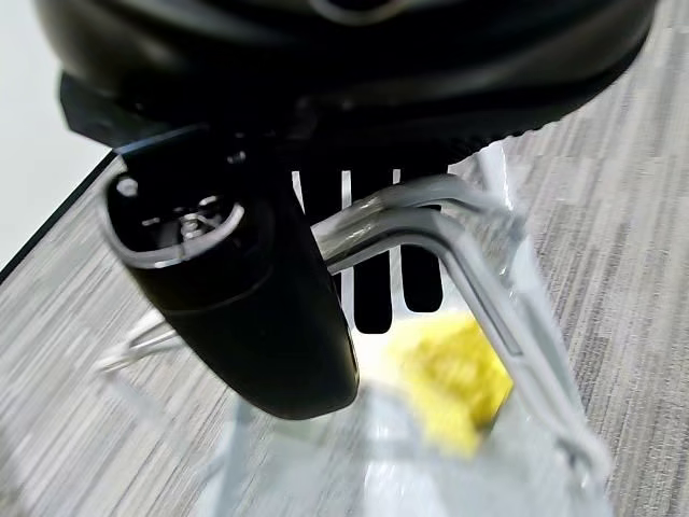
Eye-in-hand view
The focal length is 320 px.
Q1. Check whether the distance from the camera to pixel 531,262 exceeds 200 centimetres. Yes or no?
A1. no

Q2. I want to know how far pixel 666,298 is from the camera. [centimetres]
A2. 53.2 centimetres

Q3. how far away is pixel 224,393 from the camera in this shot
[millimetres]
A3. 842 millimetres

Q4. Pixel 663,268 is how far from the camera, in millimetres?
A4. 555 millimetres

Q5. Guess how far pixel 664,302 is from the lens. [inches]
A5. 20.9 inches

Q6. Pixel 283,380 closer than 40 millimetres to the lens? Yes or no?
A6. no

